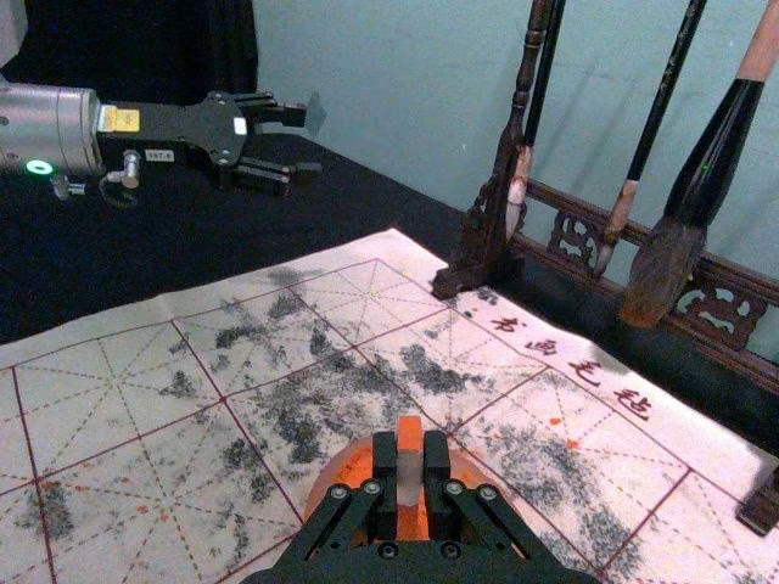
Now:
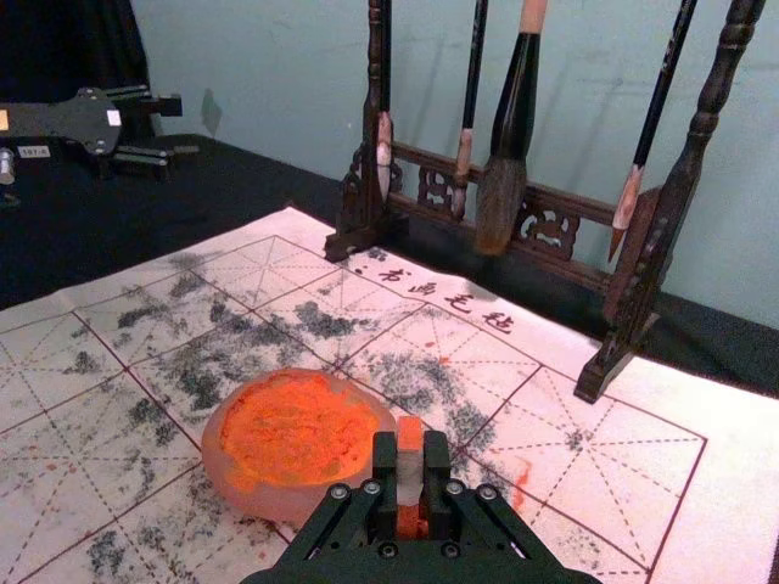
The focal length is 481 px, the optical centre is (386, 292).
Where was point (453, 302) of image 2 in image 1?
[578, 369]
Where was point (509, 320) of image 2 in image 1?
[645, 402]
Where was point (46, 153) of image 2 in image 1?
[170, 158]
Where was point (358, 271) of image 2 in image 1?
[467, 314]
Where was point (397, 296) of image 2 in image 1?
[512, 351]
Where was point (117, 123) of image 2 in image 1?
[243, 132]
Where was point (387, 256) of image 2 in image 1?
[499, 299]
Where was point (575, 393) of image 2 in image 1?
[738, 517]
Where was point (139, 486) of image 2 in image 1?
[232, 550]
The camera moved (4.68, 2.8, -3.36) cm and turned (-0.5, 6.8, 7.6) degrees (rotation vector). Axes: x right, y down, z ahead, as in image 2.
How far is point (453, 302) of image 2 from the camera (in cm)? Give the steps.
Match in image 1: (578, 369)
Lens distortion: small
With the camera's turn undone = (578, 369) rotated by (0.5, -6.8, -7.6) degrees = (522, 340)
Parallax in x = 522 - 453 = 69 px
Pixels from centre = 522 - 386 = 136 px
Depth = (focal length · move right - pixels from centre · move ahead) / parallax = (481 · 4.68 - 136 · (-3.36)) / 69 = (2251.08 - (-456.96)) / 69 = 2708.04 / 69 = 39.2 cm
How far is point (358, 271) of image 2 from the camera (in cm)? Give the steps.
Match in image 1: (467, 314)
Lens distortion: small
With the camera's turn undone = (467, 314) rotated by (0.5, -6.8, -7.6) degrees = (411, 303)
Parallax in x = 411 - 358 = 53 px
Pixels from centre = 411 - 386 = 25 px
Depth = (focal length · move right - pixels from centre · move ahead) / parallax = (481 · 4.68 - 25 · (-3.36)) / 53 = (2251.08 - (-84)) / 53 = 2335.08 / 53 = 44.1 cm
